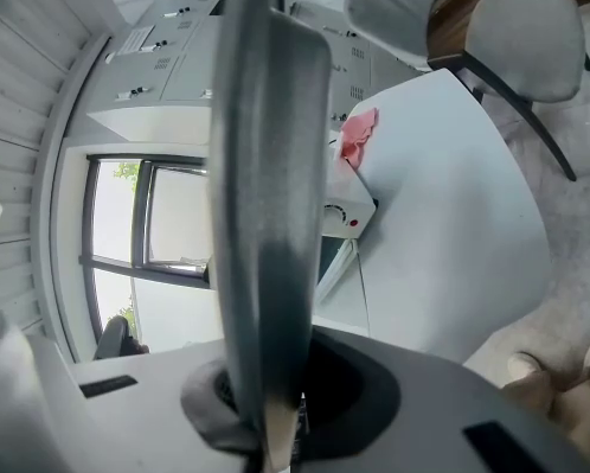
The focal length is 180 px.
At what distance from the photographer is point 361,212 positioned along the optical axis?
10.48 inches

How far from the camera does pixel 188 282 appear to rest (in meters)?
1.22

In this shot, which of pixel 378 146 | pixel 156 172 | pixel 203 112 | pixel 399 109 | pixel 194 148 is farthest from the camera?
pixel 156 172

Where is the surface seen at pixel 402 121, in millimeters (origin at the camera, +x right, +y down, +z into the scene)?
(175, -188, 236)

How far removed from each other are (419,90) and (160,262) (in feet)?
5.71

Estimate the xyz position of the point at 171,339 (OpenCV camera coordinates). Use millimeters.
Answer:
(-1114, 929, 1289)

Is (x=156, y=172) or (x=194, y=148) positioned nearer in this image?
(x=194, y=148)

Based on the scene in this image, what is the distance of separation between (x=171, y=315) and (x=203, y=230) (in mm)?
794

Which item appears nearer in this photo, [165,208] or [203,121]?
[203,121]

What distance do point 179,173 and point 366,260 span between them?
158.4cm

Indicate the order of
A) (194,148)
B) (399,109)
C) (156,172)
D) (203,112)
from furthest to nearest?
(156,172), (194,148), (203,112), (399,109)

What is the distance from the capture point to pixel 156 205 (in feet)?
4.03

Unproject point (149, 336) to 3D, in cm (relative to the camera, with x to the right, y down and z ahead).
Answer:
(-133.4, 91.6, 124.8)

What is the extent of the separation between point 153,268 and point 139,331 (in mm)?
708

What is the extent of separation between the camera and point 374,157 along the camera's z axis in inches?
11.90

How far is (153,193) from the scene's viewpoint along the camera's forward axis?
120.4 cm

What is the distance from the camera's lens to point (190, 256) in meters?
1.40

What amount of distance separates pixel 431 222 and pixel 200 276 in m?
1.42

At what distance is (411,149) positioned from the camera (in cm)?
21.9

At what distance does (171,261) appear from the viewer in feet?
4.35

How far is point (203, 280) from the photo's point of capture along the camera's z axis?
1246 mm

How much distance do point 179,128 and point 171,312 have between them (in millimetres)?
1387
